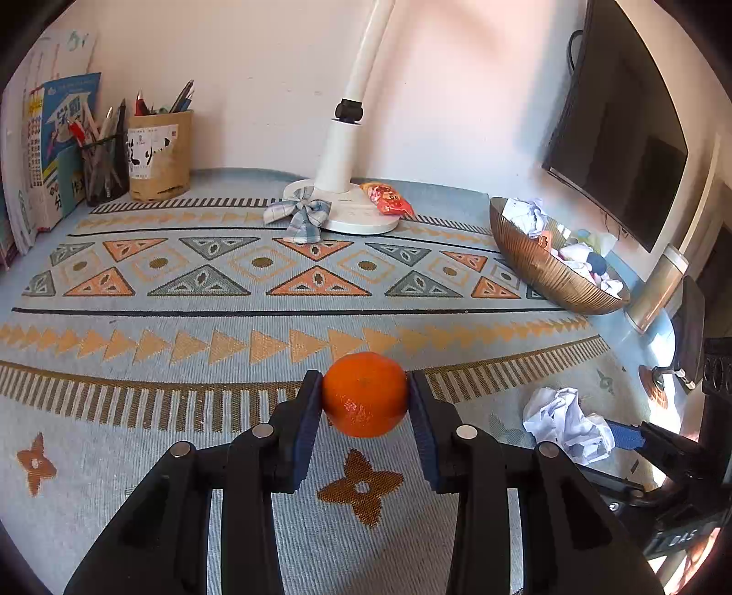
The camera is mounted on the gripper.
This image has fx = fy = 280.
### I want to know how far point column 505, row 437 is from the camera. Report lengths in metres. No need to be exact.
Its depth is about 0.16 metres.

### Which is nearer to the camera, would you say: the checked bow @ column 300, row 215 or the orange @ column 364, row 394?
That would be the orange.

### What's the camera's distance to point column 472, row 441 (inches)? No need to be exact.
About 3 inches from the camera.

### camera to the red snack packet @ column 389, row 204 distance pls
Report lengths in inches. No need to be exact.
The depth is 13 inches.

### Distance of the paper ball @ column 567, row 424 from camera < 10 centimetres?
no

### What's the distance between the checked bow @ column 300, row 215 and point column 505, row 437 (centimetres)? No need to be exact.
The distance is about 27 centimetres.

